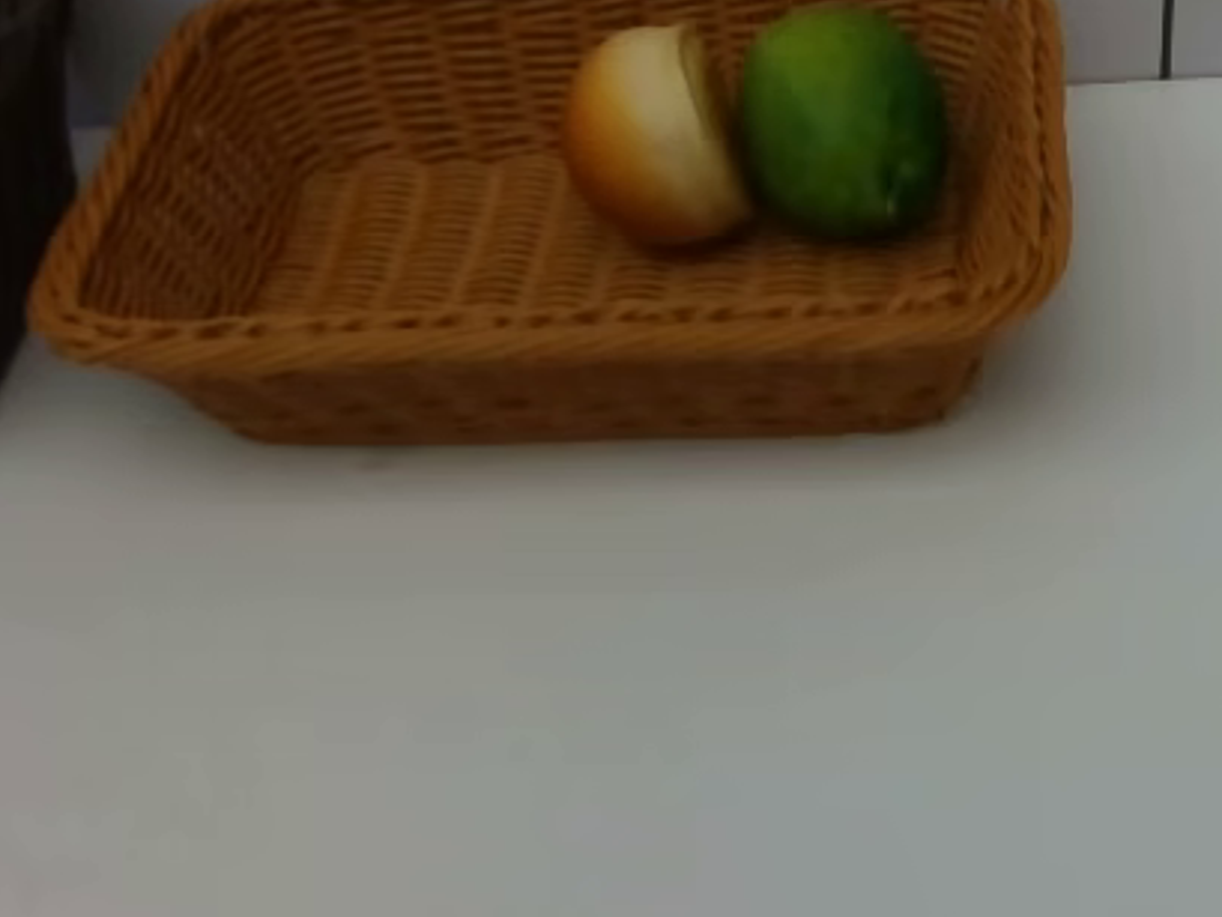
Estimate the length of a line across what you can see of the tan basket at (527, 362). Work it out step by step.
True span ≈ 27.8 cm
Opposite edges: (60, 232), (1071, 185)
Apparent span = √((1071 - 60)² + (232 - 185)²) = 1012 px
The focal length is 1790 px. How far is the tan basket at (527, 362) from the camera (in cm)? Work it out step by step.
Distance from the camera = focal length · true span / apparent span = 1790 · 27.8 / 1012 = 49.2 cm
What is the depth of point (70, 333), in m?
0.470
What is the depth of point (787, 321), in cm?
45.7
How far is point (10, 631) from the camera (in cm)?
48.6
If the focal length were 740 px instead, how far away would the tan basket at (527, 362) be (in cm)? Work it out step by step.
Distance from the camera = focal length · true span / apparent span = 740 · 27.8 / 1012 = 20.3 cm
